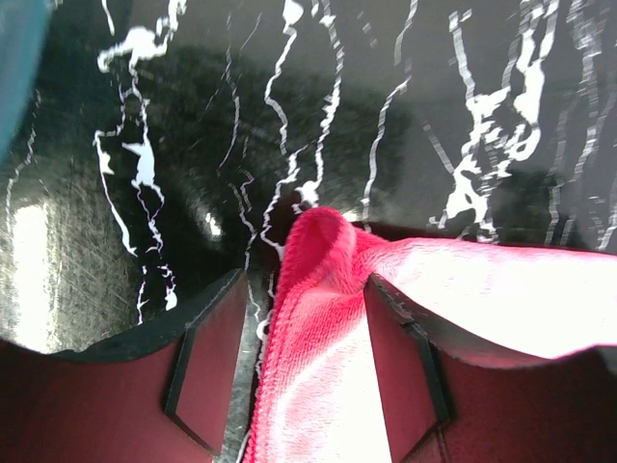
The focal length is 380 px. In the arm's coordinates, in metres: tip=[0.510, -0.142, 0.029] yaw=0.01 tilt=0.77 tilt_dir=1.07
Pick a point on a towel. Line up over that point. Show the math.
Towel: at (538, 301)
Where the gripper would land: (296, 277)
Error right in the picture ≈ 0.158 m
Error up in the picture ≈ -0.036 m
Picture right, in the arm's axes = (cos(yaw), sin(yaw)) = (cos(0.01), sin(0.01)) = (1.000, 0.010)
Picture up, in the arm's axes = (-sin(yaw), cos(yaw)) = (-0.010, 1.000)
Move = error right × picture right + error up × picture up = 0.158 × (1.000, 0.010) + (-0.036) × (-0.010, 1.000) = (0.158, -0.034) m
New position = tip + move = (0.510, -0.142) + (0.158, -0.034) = (0.668, -0.176) m
Length of the move = √(0.158² + (-0.034)²) = 0.162 m
Lined up before moving (within 0.02 m)? 0.162 ≥ 0.02, so no
